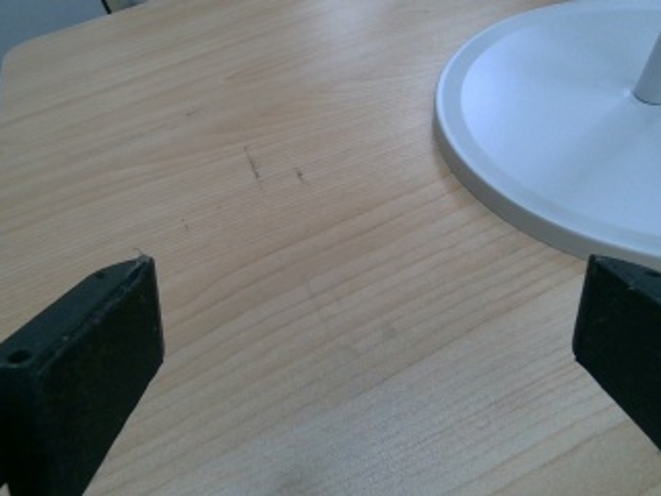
When you look at this photo, can you tell me which of the two, the stand located at column 604, row 145 or the spot at pixel column 341, row 346, is positioned farther away from the camera that took it? Format: JSON Answer: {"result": "stand located at column 604, row 145"}
Looking at this photo, is the spot at pixel column 465, row 197 or the spot at pixel column 54, row 180 farther from where the picture was taken? Format: JSON Answer: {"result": "spot at pixel column 54, row 180"}
So how far away from us is the spot at pixel column 209, row 331 in this picture? (in inches) Format: JSON Answer: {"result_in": 7.2}
what is distance of the spot at pixel column 370, row 94 to the camera
(in inches) Format: JSON Answer: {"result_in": 10.7}
How much is the distance from the spot at pixel column 465, row 197 to the stand located at column 604, row 145? (in inches) Format: JSON Answer: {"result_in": 2.6}
Could you estimate how far the spot at pixel column 29, row 73 is from the camera? (in inches) Format: JSON Answer: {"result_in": 13.8}
What is the depth value of the spot at pixel column 348, row 187? (in inches) Format: JSON Answer: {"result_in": 8.9}
